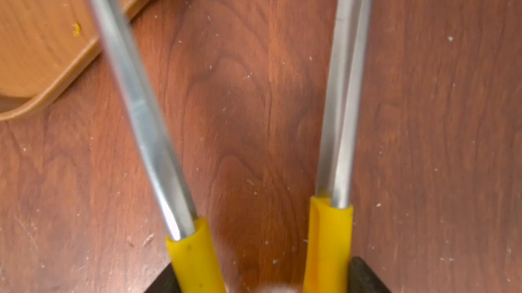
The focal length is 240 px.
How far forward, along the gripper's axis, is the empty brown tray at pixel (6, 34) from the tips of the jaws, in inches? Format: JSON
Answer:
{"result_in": 2.4}
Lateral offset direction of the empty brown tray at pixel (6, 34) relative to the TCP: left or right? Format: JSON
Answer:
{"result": "left"}
